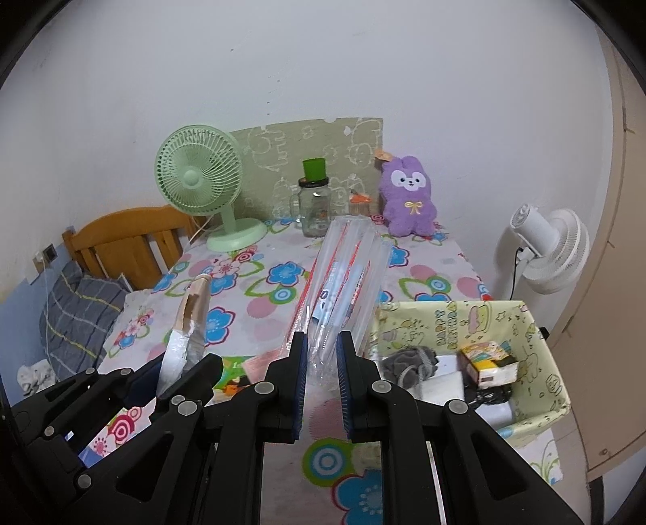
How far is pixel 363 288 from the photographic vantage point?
0.450 feet

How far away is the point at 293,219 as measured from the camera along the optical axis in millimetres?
712

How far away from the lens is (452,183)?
62.0cm

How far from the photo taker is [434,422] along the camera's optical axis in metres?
0.064

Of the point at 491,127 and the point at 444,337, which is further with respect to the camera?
the point at 491,127

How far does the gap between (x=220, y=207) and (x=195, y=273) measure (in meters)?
0.161

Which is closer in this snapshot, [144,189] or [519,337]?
[519,337]

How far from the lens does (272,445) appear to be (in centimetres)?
22.3

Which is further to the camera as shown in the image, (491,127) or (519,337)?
(491,127)

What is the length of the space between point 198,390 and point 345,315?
86mm

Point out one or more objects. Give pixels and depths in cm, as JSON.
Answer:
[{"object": "small yellow-and-white carton", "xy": [489, 360], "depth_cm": 20.7}, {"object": "mint-green desk fan", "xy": [202, 182], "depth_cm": 44.7}, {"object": "green cap", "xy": [314, 169], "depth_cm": 51.7}, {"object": "purple plush rabbit", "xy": [410, 198], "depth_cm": 54.3}]

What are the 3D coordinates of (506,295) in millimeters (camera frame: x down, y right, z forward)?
(64, 641, 683)

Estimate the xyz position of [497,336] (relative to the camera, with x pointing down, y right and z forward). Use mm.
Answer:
(75, 222, 249)

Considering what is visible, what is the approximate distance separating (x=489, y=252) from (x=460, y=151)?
15.07 inches

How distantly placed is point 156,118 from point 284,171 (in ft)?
1.558

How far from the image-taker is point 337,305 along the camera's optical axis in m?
0.131

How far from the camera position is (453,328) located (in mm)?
253

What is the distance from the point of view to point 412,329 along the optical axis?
0.855 feet
